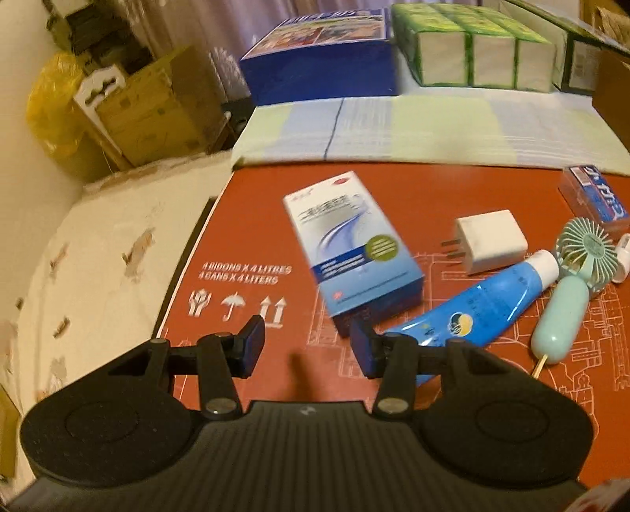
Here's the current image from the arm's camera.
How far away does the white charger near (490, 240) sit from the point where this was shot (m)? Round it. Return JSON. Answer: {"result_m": 0.19}
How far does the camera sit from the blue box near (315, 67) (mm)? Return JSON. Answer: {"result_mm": 359}
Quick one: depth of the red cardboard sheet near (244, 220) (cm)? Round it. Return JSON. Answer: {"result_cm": 30}
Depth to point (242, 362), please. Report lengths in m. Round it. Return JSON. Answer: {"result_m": 0.10}
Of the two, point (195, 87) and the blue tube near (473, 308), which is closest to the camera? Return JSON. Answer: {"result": "blue tube near (473, 308)"}
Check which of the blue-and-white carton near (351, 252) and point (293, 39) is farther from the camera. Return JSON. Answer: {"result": "point (293, 39)"}
